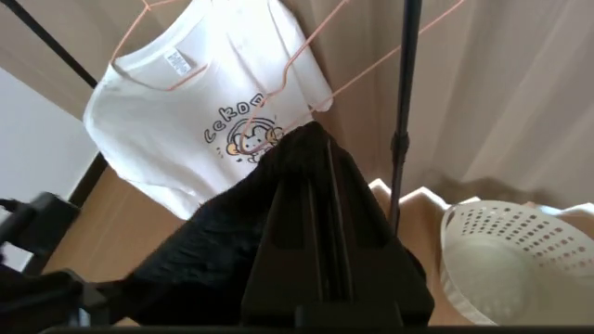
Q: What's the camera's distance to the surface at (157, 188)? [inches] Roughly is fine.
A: 26 in
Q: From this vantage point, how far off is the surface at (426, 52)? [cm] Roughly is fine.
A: 67 cm
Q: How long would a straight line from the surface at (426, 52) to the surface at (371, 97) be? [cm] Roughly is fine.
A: 22 cm
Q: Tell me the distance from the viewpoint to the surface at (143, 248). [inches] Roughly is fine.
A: 60 in
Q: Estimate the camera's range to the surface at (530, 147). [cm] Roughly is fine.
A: 88 cm
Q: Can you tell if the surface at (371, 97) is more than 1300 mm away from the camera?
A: no
